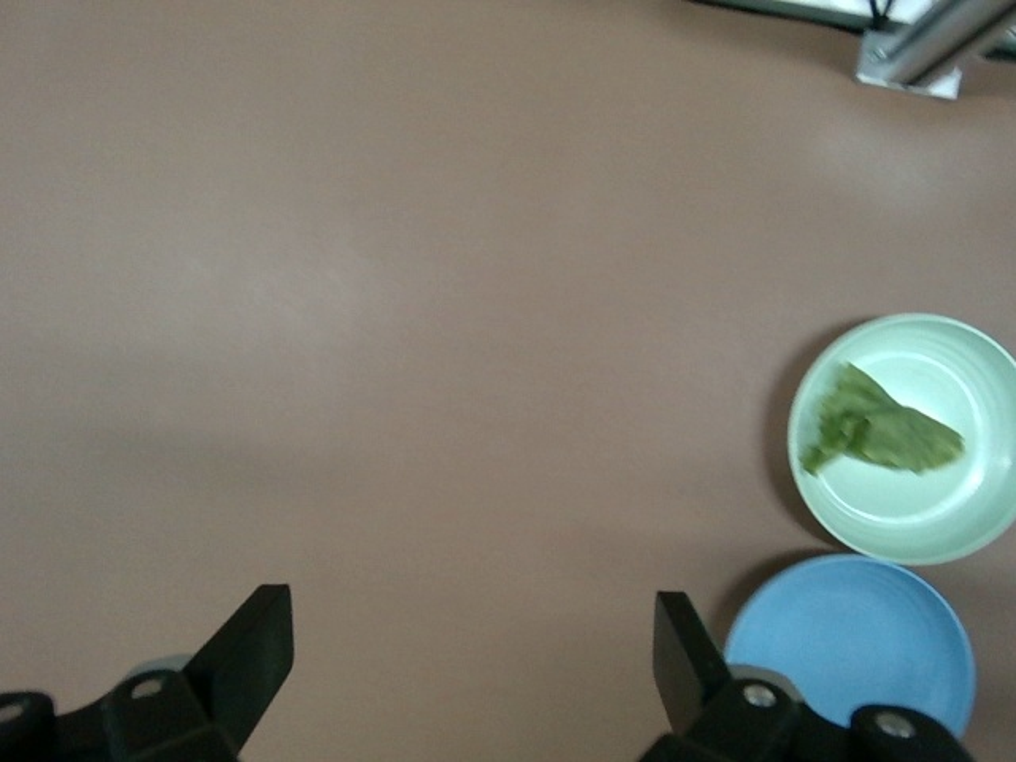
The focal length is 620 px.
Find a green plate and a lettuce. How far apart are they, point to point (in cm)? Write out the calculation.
Green plate: pixel (953, 508), depth ≈ 49.5 cm
Lettuce: pixel (881, 432), depth ≈ 47.6 cm
Difference in the image plane ≈ 9.5 cm
Depth difference = 49.5 − 47.6 = 1.9 cm
Distance = √(difference in the image plane² + depth difference²) = √(9.5² + 1.9²) = 9.7 cm
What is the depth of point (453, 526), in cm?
51.2
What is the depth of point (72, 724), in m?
0.102
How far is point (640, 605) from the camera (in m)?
0.510
